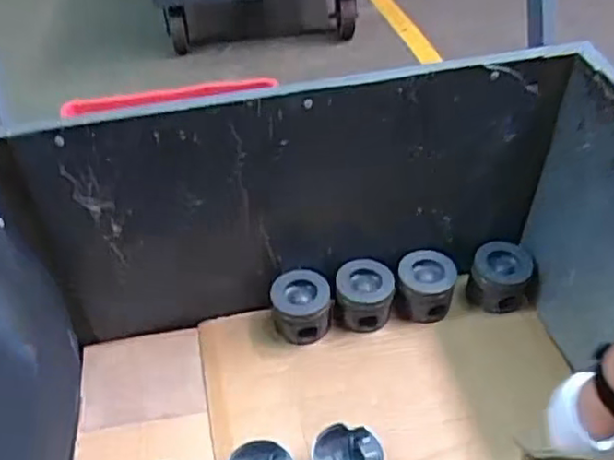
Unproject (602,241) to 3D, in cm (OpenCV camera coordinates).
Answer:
(37.3, 1.9, 81.1)

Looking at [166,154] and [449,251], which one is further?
[449,251]

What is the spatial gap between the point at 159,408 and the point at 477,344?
0.479 meters

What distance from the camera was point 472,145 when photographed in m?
0.892

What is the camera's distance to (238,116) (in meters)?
0.782

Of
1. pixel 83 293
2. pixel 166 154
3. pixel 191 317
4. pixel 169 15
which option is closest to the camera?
pixel 166 154

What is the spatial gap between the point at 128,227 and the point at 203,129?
0.174 meters

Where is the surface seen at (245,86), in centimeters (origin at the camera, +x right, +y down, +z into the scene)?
(-16.4, -36.9, 172.7)

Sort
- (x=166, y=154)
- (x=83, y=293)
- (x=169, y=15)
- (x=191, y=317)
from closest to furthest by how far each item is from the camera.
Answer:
(x=166, y=154), (x=83, y=293), (x=191, y=317), (x=169, y=15)

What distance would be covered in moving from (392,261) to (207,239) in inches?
11.18

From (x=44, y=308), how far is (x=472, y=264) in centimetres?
63.7

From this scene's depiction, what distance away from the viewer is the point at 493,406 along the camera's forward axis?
2.842 feet

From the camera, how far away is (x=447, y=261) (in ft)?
3.205

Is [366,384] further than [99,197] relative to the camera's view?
Yes

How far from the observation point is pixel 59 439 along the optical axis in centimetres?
85.9

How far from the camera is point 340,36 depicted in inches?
91.20

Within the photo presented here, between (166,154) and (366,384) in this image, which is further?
(366,384)

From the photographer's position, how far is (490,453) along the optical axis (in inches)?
32.08

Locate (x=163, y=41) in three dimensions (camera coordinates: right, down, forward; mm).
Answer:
(-468, -597, 2143)

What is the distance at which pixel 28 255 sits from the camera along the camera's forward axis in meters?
0.804

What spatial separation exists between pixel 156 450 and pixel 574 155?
2.238 feet

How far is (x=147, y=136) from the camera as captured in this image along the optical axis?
77.8cm
